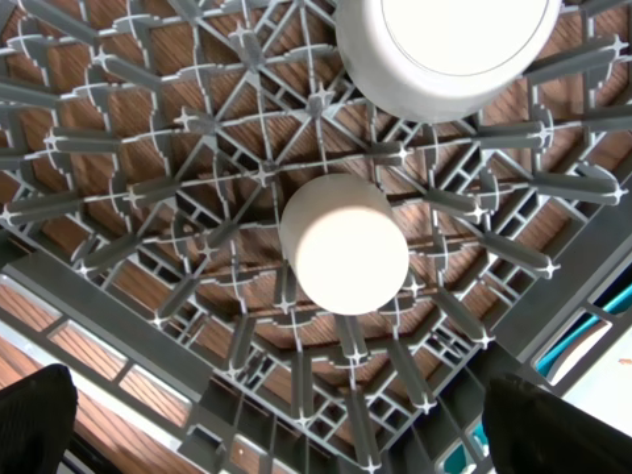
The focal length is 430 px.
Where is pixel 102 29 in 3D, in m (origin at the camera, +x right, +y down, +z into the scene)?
(-0.149, -0.144, 0.285)

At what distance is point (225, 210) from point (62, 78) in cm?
15.4

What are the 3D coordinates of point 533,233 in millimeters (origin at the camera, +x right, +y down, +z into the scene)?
(164, -2, 335)

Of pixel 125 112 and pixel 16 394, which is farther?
pixel 125 112

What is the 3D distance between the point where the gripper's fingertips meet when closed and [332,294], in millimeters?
123

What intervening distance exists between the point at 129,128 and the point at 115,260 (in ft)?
0.336

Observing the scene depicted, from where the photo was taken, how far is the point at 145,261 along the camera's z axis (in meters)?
0.318

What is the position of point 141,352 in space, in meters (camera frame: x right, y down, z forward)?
(-0.122, 0.081, 0.291)

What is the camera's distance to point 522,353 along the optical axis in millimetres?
297

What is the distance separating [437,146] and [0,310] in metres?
0.294

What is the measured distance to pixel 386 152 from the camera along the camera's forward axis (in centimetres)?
28.8

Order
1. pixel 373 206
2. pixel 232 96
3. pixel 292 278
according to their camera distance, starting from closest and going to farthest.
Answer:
pixel 373 206 → pixel 292 278 → pixel 232 96

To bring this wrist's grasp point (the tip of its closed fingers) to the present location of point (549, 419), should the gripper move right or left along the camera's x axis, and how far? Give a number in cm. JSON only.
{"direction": "right", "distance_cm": 4.9}

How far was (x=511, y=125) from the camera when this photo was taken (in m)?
0.263

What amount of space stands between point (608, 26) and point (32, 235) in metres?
0.437

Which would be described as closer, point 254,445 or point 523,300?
point 254,445

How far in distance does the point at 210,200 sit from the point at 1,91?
0.471 feet

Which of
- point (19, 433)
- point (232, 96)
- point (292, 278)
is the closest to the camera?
point (19, 433)

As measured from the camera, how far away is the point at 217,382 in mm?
327

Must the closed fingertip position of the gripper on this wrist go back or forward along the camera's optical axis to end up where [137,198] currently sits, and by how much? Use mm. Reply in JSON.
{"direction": "forward", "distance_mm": 135}

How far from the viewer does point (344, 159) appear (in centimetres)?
30.1

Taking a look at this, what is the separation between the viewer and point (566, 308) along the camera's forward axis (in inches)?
11.39

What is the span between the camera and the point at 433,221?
318 mm

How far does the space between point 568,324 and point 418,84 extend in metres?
0.185

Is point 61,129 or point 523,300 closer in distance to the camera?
point 61,129

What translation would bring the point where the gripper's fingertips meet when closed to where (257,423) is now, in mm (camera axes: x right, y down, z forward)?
(-36, 107, 225)

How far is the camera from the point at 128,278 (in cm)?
32.7
